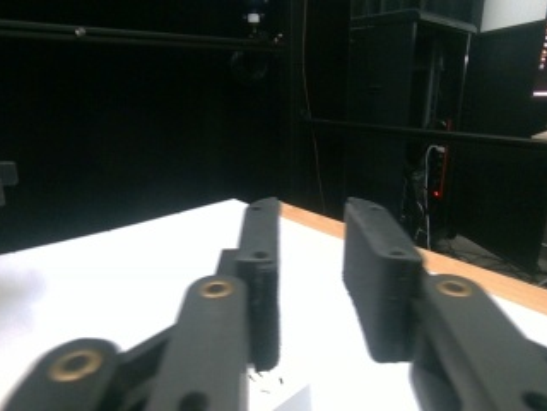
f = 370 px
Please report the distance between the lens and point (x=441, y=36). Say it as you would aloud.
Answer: One hundred eighty-seven centimetres
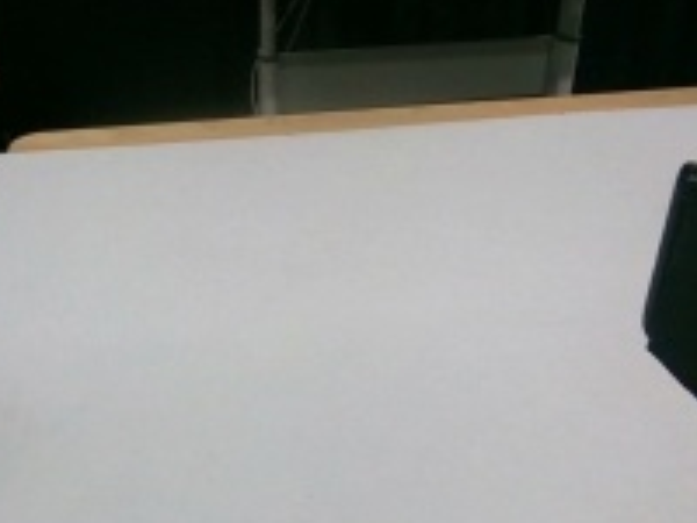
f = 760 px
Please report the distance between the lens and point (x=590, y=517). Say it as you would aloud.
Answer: Twenty-four centimetres
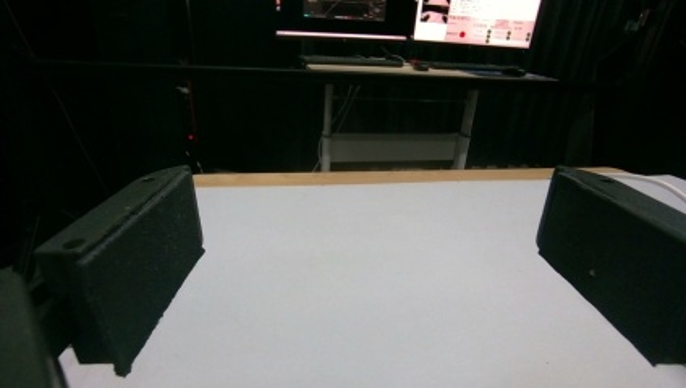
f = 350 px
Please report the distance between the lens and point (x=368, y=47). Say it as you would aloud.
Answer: One hundred seventy-three centimetres
